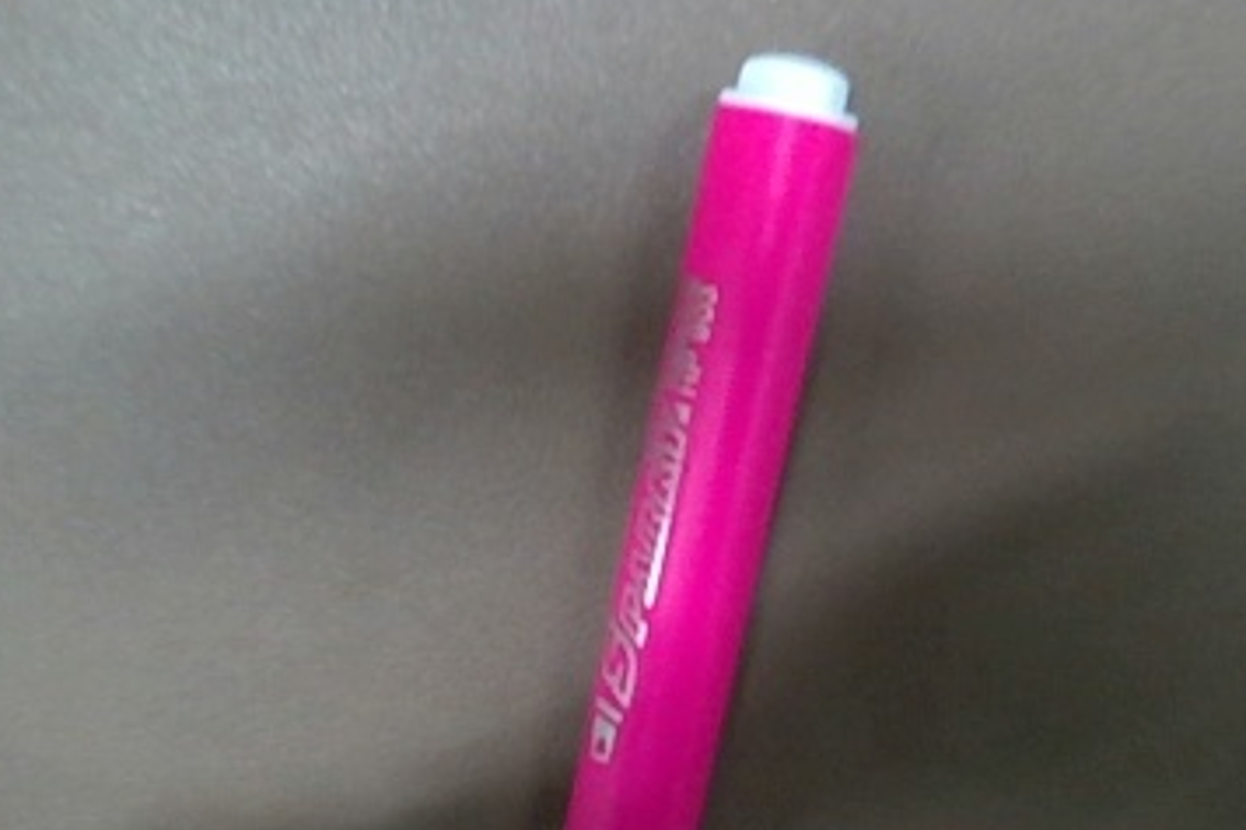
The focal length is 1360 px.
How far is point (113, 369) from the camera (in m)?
0.151
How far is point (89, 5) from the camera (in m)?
0.143
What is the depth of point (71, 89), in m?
0.144
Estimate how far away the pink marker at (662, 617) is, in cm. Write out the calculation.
Physical size ≈ 1.5 cm
Opposite edges: (609, 606), (743, 636)
Apparent size = √((743 - 609)² + (636 - 606)²) = 137 px
Depth = focal length · physical size / apparent size = 1360 · 1.5 / 137 = 14.9 cm
